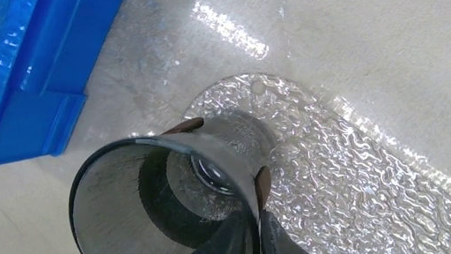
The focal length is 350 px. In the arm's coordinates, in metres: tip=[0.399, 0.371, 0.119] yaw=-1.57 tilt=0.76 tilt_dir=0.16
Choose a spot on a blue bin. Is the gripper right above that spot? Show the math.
Blue bin: pixel (41, 14)
Where the gripper would land: (252, 218)
Offset right in the picture: about -0.111 m
Offset up in the picture: about 0.096 m
Picture right, in the arm's axes = (cos(yaw), sin(yaw)) = (cos(-1.57), sin(-1.57)) = (0.001, -1.000)
Picture up, in the arm's axes = (-sin(yaw), cos(yaw)) = (1.000, 0.001)
Move = offset right * picture right + offset up * picture up = -0.111 * (0.001, -1.000) + 0.096 * (1.000, 0.001) = (0.096, 0.111) m
New position = tip + move = (0.399, 0.371) + (0.096, 0.111) = (0.495, 0.482) m
Distance to move = sqrt(0.096^2 + 0.111^2) = 0.147 m
Lined up (within 0.02 m)? 0.147 >= 0.02, so no
